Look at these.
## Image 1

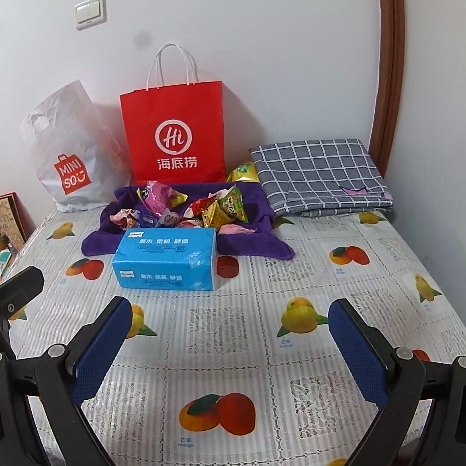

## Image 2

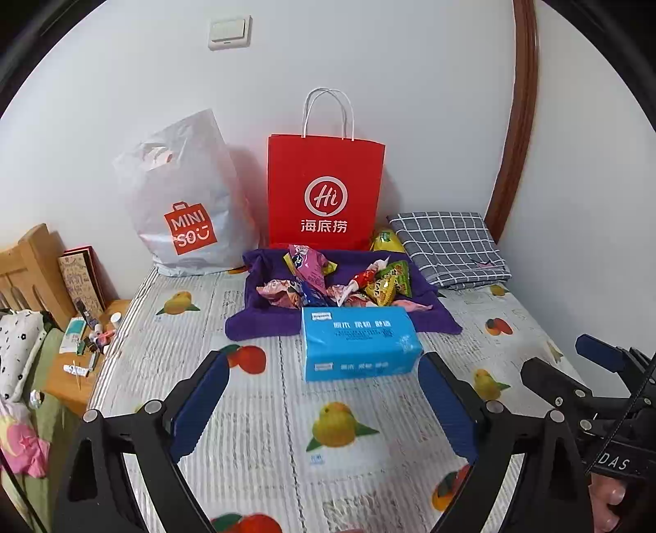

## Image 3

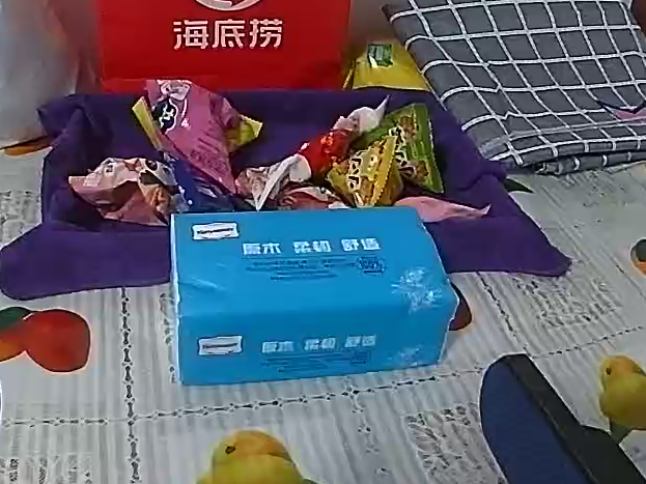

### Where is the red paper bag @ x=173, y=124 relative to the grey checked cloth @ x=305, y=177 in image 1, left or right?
left

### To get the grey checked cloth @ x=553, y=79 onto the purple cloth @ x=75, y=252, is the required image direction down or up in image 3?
down

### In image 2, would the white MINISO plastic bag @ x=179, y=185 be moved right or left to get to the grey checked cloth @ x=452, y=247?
right

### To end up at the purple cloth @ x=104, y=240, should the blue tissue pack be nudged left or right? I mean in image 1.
left

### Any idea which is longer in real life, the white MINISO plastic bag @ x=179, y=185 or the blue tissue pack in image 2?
the white MINISO plastic bag

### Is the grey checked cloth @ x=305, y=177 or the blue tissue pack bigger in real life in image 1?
the grey checked cloth

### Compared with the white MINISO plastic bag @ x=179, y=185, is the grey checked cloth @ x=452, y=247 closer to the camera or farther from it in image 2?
farther

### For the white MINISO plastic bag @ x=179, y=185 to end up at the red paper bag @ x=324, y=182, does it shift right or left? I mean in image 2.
right

